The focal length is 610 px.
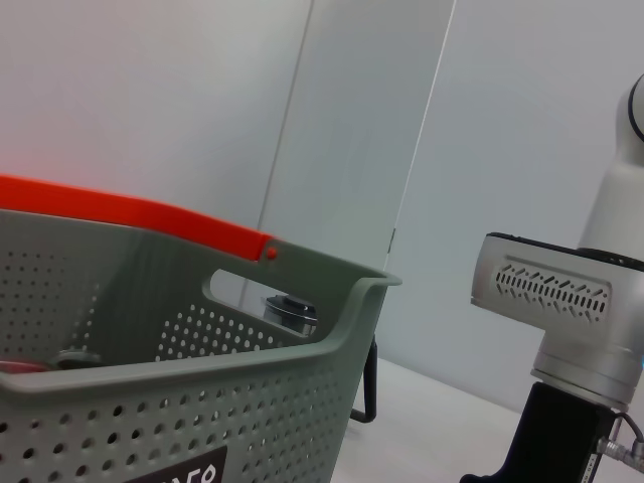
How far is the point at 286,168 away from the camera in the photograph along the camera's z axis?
27.70 inches

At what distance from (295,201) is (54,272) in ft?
1.09

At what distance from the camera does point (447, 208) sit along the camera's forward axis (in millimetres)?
970

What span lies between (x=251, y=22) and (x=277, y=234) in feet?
0.78

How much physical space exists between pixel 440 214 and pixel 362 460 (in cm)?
48.9

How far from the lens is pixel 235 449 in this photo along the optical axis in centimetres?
28.1

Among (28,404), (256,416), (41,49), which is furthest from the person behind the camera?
(41,49)

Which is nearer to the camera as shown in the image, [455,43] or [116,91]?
[116,91]

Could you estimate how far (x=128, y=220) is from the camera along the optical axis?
500 mm

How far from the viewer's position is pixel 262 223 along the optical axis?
68.8 cm

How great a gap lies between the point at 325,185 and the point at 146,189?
0.30 m

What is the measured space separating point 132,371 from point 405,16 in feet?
2.48

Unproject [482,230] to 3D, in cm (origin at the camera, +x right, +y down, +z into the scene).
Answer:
(25.4, -2.2, 93.7)

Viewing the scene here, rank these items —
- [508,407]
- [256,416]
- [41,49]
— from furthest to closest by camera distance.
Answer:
[508,407] → [41,49] → [256,416]

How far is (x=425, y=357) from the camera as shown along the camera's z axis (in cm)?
97.2

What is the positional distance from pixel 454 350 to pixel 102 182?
62.8cm

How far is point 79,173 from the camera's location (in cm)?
48.3

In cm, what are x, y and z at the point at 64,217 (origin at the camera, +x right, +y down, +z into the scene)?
(-18.6, -2.0, 45.9)

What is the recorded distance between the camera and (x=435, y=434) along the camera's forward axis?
2.316 ft

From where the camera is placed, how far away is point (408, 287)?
1.00m

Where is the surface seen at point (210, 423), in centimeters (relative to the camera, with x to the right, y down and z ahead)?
(-4.4, 7.5, 26.0)

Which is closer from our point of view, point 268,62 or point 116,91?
point 116,91

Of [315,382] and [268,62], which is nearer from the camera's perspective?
[315,382]
